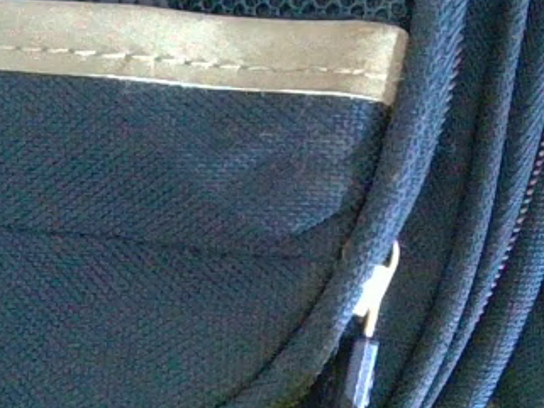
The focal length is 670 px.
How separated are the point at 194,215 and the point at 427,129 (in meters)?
0.030

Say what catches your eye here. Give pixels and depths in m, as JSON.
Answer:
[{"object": "grey reflective strip", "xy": [122, 48], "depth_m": 0.082}]

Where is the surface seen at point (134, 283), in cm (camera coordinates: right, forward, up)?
(-1.7, 8.4, -1.0)

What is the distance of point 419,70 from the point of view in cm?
7.4

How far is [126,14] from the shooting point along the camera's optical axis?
82mm

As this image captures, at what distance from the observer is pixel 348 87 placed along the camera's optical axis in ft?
0.247

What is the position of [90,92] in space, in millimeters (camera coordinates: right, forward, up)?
(-22, 82, 13)

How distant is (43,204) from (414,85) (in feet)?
0.157

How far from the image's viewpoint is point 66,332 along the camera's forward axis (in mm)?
85

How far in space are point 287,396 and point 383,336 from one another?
24 millimetres

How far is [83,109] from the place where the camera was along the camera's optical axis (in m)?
0.083

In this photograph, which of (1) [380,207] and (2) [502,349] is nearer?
(1) [380,207]

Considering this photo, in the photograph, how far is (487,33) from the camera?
103 mm

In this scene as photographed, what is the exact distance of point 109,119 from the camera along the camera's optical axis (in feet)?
0.269

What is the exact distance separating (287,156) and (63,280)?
0.033 metres

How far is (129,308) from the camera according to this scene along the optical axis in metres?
0.084
